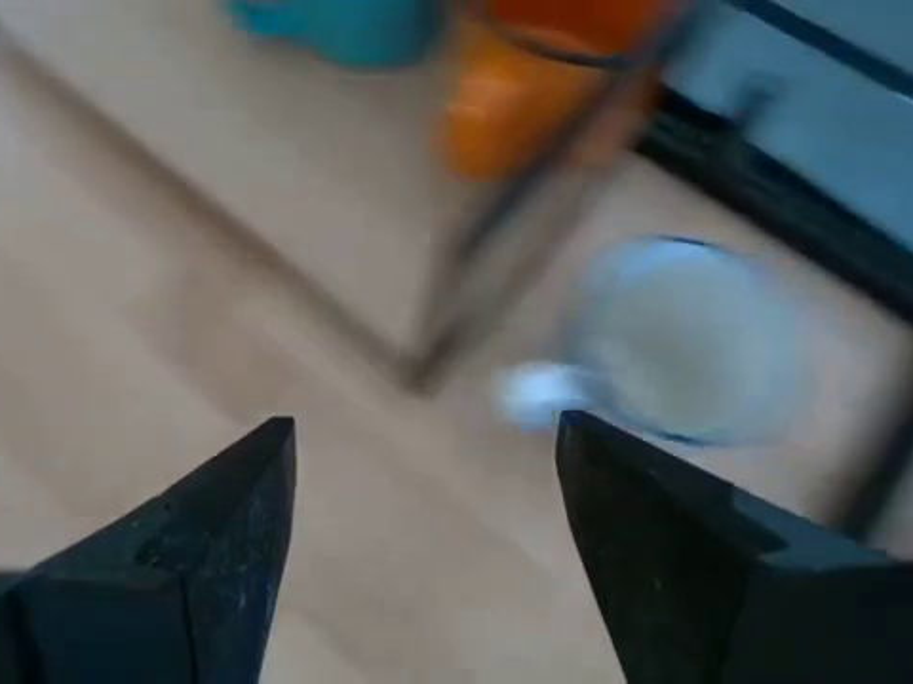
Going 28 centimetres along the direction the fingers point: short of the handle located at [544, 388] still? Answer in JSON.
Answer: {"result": false}
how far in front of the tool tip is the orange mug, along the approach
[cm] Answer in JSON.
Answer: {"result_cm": 21.1}
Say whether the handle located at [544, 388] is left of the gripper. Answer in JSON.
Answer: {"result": false}
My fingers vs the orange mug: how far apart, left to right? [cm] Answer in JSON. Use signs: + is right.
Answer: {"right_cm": 5.8}
